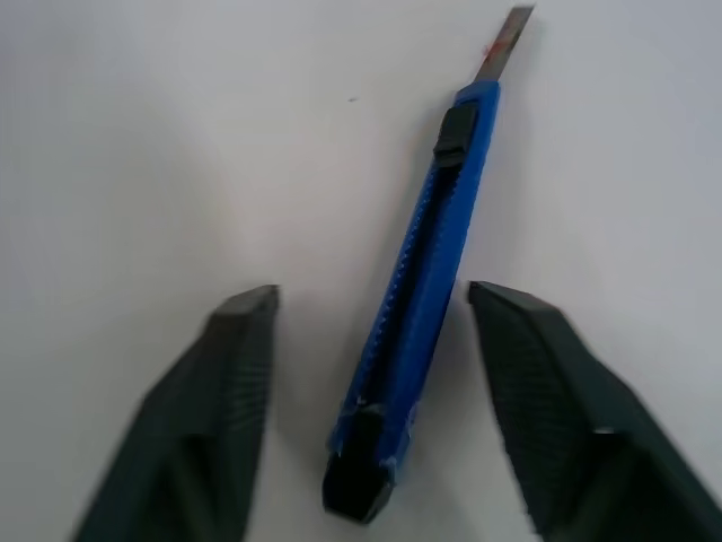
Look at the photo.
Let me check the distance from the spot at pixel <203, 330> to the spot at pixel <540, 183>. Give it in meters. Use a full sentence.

The actual distance between the spot at pixel <203, 330> and the spot at pixel <540, 183> is close to 0.098 m.

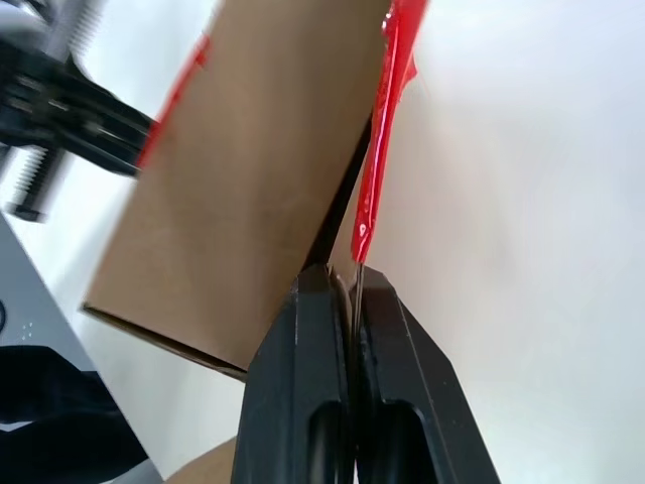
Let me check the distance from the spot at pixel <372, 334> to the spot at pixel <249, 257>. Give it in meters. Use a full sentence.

The actual distance between the spot at pixel <372, 334> and the spot at pixel <249, 257> is close to 0.050 m.

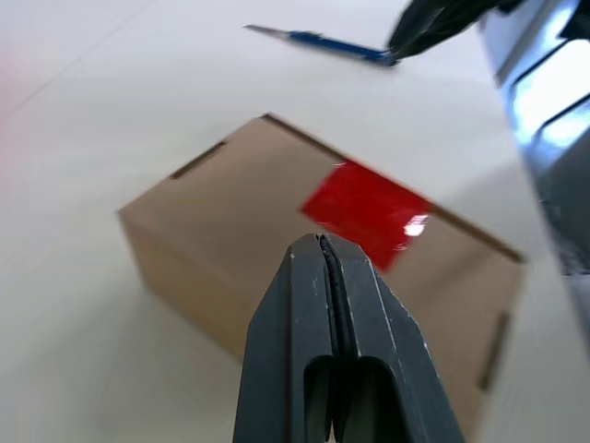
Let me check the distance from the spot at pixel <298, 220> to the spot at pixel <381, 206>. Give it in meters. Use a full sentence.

The actual distance between the spot at pixel <298, 220> and the spot at pixel <381, 206> is close to 0.037 m.

